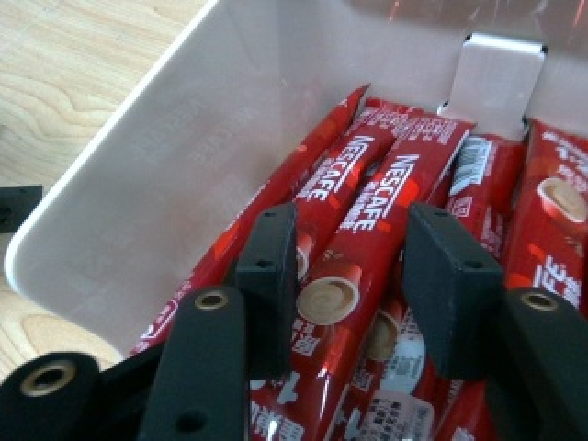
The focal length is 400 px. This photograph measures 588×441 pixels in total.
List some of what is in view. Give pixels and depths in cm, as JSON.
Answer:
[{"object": "white box", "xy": [151, 146], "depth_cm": 9.5}]

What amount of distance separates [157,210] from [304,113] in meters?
0.072

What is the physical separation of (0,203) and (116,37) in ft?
0.548

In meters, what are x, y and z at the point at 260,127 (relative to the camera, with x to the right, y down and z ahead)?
(-0.011, -0.030, 0.130)

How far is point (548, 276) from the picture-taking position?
0.092 metres

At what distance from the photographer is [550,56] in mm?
122

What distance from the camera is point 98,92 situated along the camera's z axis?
27.6 centimetres

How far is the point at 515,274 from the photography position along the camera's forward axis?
100 mm

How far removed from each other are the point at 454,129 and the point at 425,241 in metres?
0.078

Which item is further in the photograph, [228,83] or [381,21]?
[381,21]

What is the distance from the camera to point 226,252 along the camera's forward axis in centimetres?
10.2

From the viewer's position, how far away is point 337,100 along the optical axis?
16.8 cm

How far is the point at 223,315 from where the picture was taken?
64 mm

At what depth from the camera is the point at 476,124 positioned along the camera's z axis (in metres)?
0.150

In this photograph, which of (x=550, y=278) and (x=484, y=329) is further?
(x=550, y=278)

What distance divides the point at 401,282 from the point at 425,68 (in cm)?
9.1

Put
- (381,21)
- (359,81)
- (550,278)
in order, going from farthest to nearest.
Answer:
(359,81)
(381,21)
(550,278)

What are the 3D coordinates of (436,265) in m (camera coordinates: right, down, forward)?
(0.028, 0.009, 0.078)
